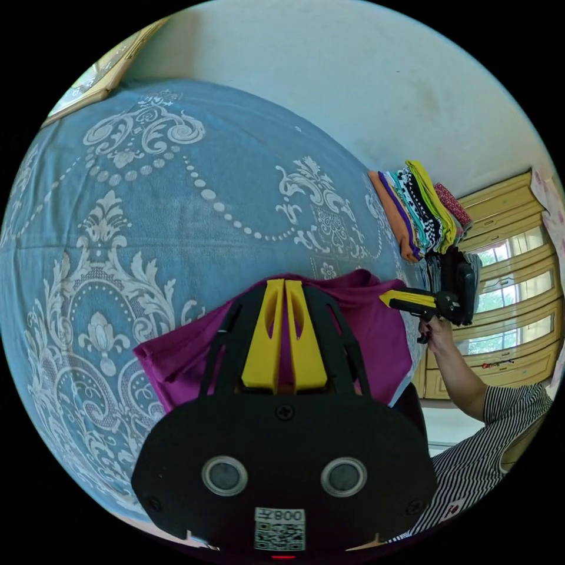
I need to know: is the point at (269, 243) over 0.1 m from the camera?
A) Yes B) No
A)
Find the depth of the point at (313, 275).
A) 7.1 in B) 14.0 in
B)
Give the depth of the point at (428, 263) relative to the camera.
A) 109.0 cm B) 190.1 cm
A)
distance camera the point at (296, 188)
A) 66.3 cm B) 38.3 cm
B)
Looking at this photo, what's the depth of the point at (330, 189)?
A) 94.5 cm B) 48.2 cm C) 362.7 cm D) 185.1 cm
B)
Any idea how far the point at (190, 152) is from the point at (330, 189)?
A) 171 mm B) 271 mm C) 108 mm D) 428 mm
D)
